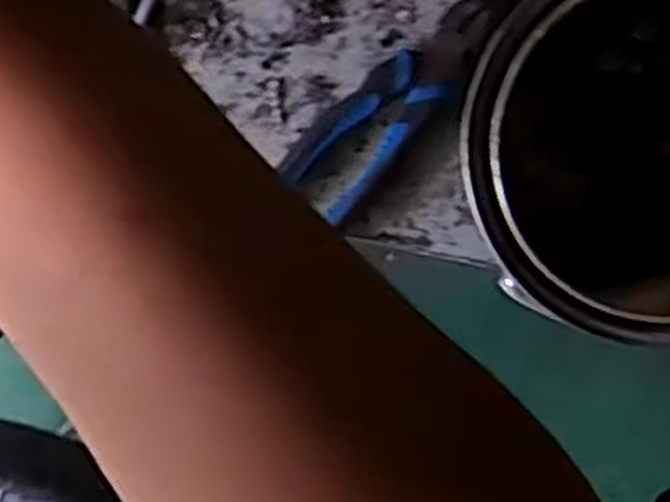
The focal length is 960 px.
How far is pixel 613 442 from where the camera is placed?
1.043 meters

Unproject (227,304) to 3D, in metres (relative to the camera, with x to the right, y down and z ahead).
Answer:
(-0.026, 0.013, 0.239)

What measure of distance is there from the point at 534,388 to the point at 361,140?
64.9cm

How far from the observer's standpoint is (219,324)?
0.240 metres

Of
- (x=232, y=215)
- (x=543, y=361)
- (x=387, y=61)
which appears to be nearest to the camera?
(x=232, y=215)

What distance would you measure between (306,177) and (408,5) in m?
0.109

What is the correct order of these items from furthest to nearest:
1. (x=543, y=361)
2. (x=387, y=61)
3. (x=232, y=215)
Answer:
(x=543, y=361)
(x=387, y=61)
(x=232, y=215)

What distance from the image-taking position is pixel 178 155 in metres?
0.225

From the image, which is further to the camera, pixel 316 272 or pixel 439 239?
pixel 439 239

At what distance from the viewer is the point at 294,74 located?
0.533m

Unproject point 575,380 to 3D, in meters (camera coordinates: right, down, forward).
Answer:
(0.271, 0.146, 1.076)

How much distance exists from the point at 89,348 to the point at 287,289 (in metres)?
0.049

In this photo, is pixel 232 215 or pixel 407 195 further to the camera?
pixel 407 195

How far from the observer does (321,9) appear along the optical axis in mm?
526

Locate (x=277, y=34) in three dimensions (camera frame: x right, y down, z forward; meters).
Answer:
(-0.031, -0.119, 0.530)

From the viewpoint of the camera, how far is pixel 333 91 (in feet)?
1.742

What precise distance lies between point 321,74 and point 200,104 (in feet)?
1.044

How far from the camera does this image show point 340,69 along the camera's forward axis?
0.529 metres

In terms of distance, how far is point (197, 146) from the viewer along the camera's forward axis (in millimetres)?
225

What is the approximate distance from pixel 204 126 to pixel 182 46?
1.080 feet

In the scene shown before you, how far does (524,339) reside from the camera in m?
1.115

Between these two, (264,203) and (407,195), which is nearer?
(264,203)

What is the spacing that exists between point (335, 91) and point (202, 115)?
316mm
